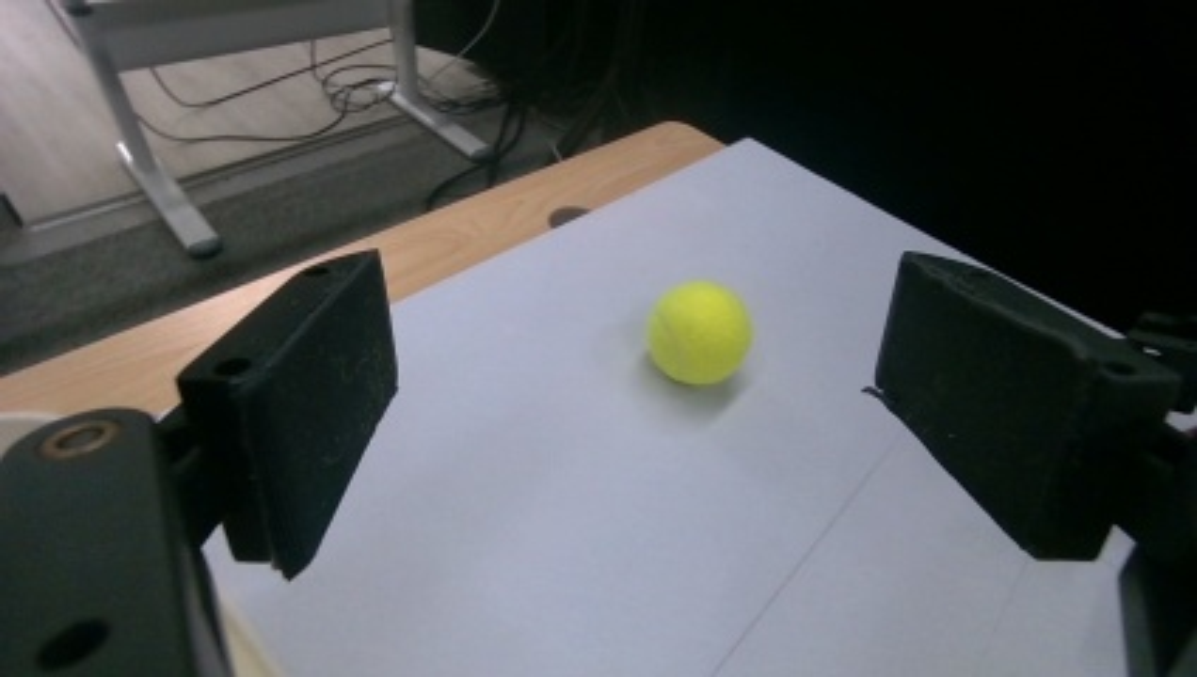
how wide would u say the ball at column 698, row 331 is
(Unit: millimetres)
65 millimetres
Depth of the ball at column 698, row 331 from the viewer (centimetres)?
36.9 centimetres
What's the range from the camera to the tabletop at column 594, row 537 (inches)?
12.8 inches
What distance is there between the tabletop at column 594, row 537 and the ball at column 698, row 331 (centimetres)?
13.4 centimetres
